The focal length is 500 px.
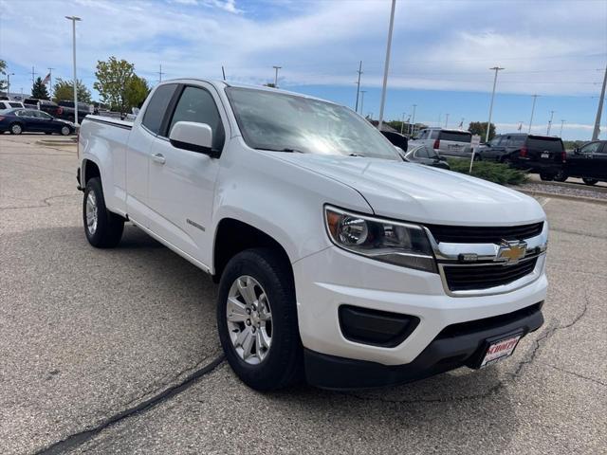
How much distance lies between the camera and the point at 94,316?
12.4ft

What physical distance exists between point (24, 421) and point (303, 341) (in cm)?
145

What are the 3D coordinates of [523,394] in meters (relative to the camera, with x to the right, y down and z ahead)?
(1.39, 1.06, 3.15)

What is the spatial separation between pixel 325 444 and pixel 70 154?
1869cm

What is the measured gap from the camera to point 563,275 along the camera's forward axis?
6047 mm

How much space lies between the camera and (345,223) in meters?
2.38

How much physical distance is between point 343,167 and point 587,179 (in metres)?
20.5

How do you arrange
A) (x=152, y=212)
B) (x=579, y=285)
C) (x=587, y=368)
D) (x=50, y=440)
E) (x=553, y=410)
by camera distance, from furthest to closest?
1. (x=579, y=285)
2. (x=152, y=212)
3. (x=587, y=368)
4. (x=553, y=410)
5. (x=50, y=440)

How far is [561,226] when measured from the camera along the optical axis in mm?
9742

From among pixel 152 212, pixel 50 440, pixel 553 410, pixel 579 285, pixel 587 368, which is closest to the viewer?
pixel 50 440

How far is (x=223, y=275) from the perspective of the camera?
123 inches

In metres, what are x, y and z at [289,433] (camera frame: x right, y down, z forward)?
(-0.07, 1.06, 2.57)

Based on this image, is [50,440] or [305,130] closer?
[50,440]

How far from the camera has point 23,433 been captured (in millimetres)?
2400

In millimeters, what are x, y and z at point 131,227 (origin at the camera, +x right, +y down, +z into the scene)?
(-2359, -6, 6840)

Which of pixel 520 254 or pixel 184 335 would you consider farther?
pixel 184 335

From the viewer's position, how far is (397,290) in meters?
2.33

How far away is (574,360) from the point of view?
145 inches

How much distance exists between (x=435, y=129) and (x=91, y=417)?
67.6 ft

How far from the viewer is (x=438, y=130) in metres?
21.1

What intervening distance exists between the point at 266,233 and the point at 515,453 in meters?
1.72

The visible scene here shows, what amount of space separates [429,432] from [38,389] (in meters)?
2.16

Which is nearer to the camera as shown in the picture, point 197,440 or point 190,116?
point 197,440
